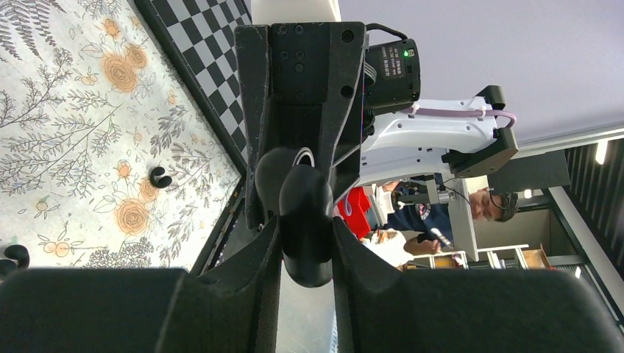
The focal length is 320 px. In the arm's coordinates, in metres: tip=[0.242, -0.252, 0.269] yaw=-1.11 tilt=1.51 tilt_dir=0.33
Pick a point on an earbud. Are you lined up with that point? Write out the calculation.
Earbud: pixel (161, 182)
Going straight down, the gripper lands at: (4, 278)
Gap right in the image ~ 0.101 m
Gap up in the image ~ 0.140 m
Image right, in the arm's axes = (cos(yaw), sin(yaw)) = (cos(-1.11), sin(-1.11)) = (0.445, -0.896)
Image up, in the arm's axes = (-sin(yaw), cos(yaw)) = (0.896, 0.445)
Move = gap right * image right + gap up * image up = 0.101 * (0.445, -0.896) + 0.140 * (0.896, 0.445) = (0.170, -0.028) m
New position = tip + move = (0.242, -0.252) + (0.170, -0.028) = (0.412, -0.280) m
Distance to move = sqrt(0.170**2 + (-0.028)**2) = 0.172 m
Lined up (within 0.02 m)? 0.172 >= 0.02, so no
